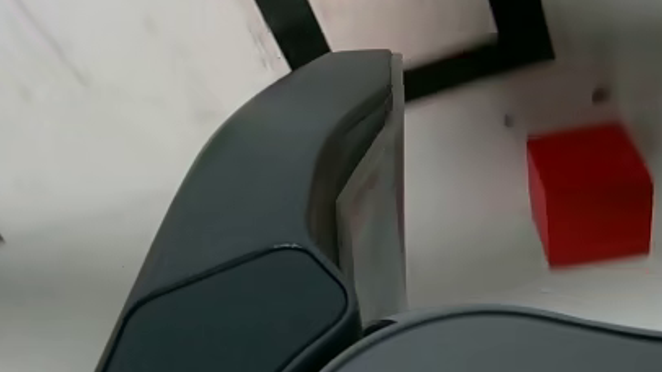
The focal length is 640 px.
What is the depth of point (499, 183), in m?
0.282
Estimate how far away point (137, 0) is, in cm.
22.9
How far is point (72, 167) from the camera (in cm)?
26.9
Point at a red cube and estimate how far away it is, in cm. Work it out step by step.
Location: (589, 177)
Edge pixels: (582, 129), (601, 260)
Apparent span = √((601 − 582)² + (260 − 129)²) = 132 px
Physical span ≈ 5.3 cm
Distance from the camera = focal length × physical span ÷ apparent span = 640 × 5.3 ÷ 132 = 25.7 cm
